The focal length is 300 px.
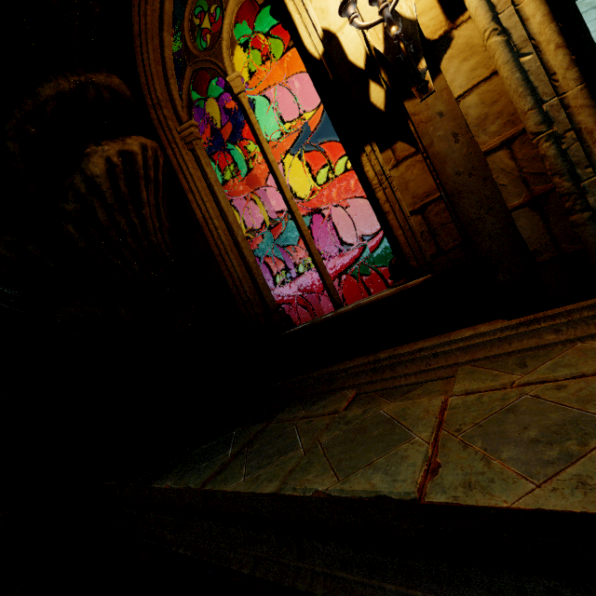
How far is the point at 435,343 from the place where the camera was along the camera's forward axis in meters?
2.26

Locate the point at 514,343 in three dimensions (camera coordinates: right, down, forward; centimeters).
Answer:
(139, 29, 192)

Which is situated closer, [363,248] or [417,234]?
[417,234]

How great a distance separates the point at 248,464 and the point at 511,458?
64.7 inches

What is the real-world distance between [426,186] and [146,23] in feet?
12.0

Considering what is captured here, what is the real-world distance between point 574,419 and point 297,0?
10.8ft

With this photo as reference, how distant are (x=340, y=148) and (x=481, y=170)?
996cm

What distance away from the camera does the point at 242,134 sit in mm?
6445

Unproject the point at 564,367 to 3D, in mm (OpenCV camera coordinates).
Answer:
(1364, 355, 1523)

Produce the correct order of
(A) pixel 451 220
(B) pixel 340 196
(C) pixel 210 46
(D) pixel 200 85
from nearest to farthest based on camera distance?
(A) pixel 451 220, (C) pixel 210 46, (D) pixel 200 85, (B) pixel 340 196

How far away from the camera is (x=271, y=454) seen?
2.12 m

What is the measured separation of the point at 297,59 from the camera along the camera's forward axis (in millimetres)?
16297

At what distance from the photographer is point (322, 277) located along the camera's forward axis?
10.2 ft

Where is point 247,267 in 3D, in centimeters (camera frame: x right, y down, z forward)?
(-61, -36, 359)

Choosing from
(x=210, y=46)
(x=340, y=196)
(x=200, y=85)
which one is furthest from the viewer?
(x=340, y=196)

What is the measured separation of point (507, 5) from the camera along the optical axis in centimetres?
162

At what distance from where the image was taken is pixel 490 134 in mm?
1812

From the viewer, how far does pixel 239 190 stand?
591cm

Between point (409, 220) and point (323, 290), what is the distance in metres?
4.28

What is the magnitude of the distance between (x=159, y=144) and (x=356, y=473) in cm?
396

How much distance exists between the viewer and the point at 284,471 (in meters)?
1.82

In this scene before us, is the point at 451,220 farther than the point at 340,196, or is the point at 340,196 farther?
the point at 340,196
